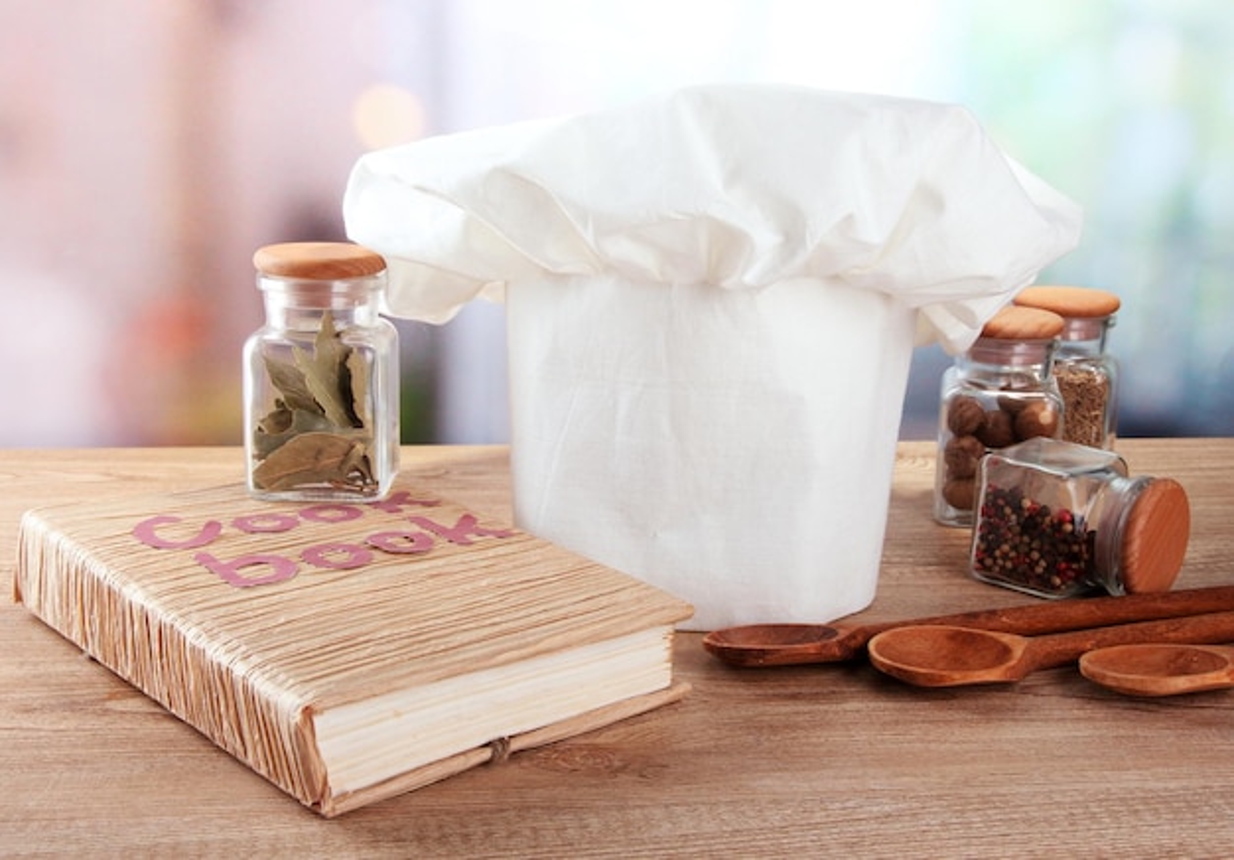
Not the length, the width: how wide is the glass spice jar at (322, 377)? 6.1 cm
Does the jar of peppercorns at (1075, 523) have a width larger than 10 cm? No
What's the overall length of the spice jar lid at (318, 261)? 5.3 cm
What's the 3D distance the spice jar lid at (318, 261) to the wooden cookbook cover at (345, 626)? 19.7 cm
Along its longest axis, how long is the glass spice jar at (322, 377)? 10.3 cm
